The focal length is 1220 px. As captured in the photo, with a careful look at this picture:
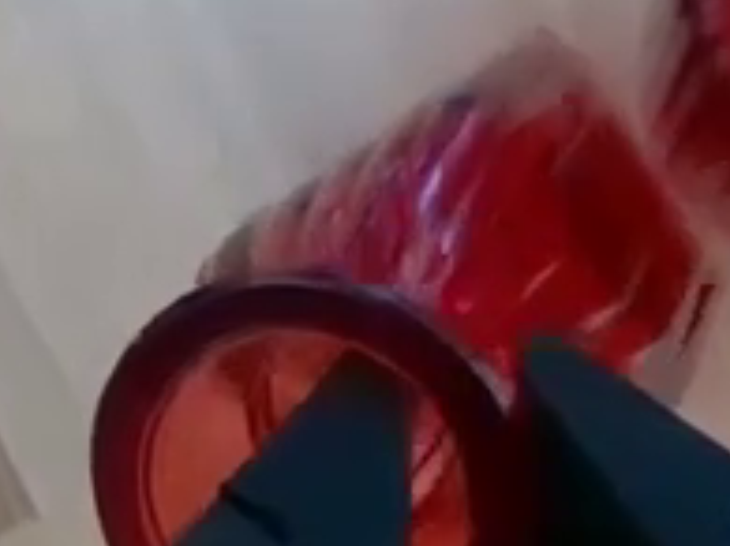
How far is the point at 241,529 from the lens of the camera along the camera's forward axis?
7.0 cm

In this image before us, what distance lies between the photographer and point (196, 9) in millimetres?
218

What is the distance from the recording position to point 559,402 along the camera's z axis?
0.296ft

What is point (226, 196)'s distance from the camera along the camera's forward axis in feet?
0.708

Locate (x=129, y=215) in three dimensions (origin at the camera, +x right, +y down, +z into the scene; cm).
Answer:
(-4.3, -1.1, 21.9)

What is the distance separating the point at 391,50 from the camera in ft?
0.695

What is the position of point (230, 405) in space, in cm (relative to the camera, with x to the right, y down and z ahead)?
(-1.2, 1.2, 10.9)

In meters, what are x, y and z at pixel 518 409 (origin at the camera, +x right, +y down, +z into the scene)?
(0.012, 0.011, 0.097)

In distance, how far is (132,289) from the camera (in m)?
0.218

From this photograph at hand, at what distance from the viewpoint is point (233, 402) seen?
109 mm

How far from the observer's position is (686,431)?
0.278 ft

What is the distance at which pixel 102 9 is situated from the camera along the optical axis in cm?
22.1
